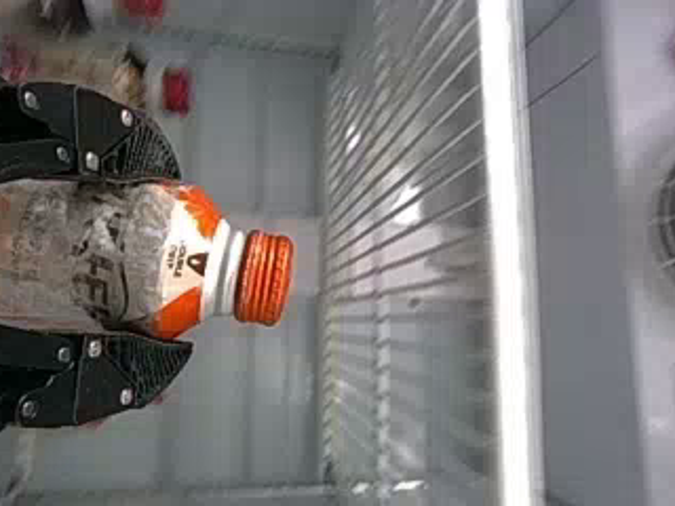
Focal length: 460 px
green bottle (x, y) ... Green bottle not visible
